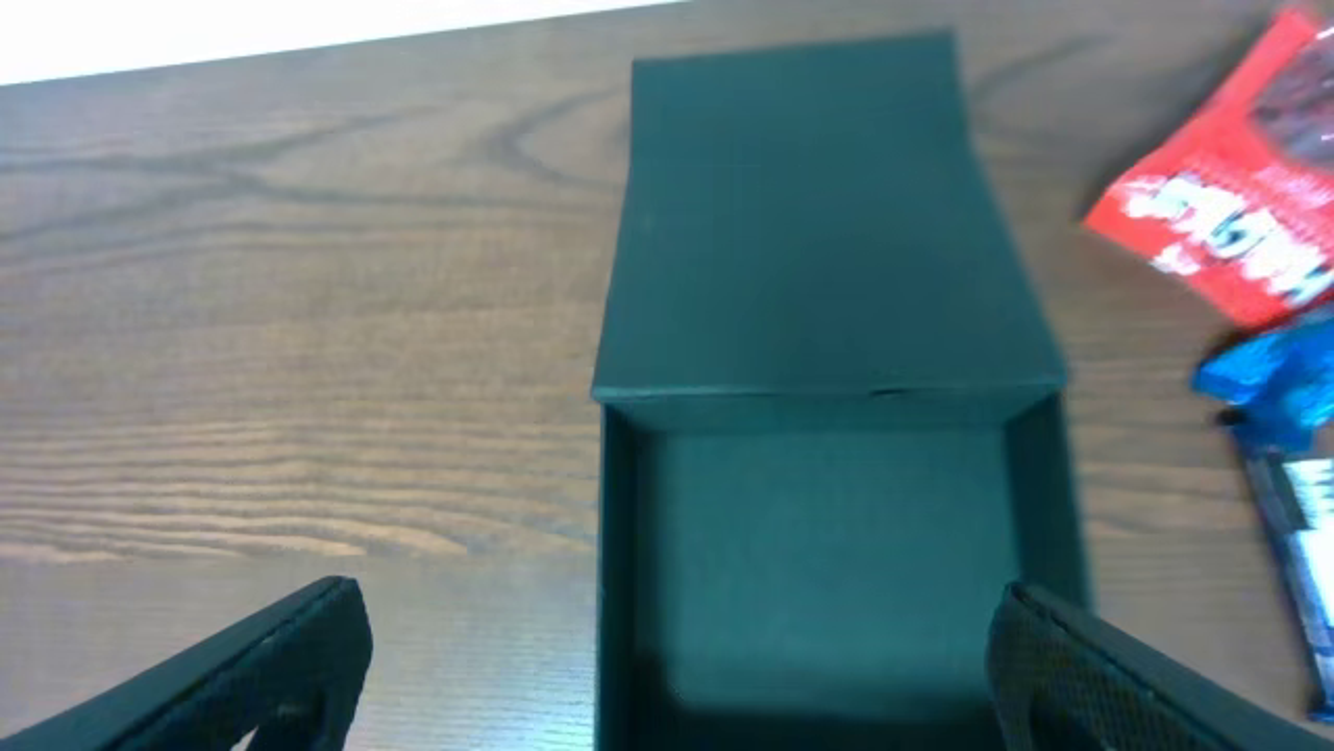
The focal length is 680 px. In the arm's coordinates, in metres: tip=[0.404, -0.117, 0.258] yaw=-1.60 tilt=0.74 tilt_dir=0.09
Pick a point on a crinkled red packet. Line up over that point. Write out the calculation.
Crinkled red packet: pixel (1220, 207)
Where the gripper would land: (727, 583)
Error right in the image ≈ 0.246 m
Error up in the image ≈ 0.179 m
Image right, in the arm's axes = (cos(yaw), sin(yaw)) = (cos(-1.60), sin(-1.60)) = (-0.029, -1.000)
Image up, in the arm's axes = (-sin(yaw), cos(yaw)) = (1.000, -0.029)
Move = error right × image right + error up × image up = 0.246 × (-0.029, -1.000) + 0.179 × (1.000, -0.029) = (0.172, -0.251) m
New position = tip + move = (0.404, -0.117) + (0.172, -0.251) = (0.576, -0.368) m
Length of the move = √(0.172² + (-0.251)²) = 0.304 m
Lined up before the move (within 0.02 m)? 0.304 ≥ 0.02, so no
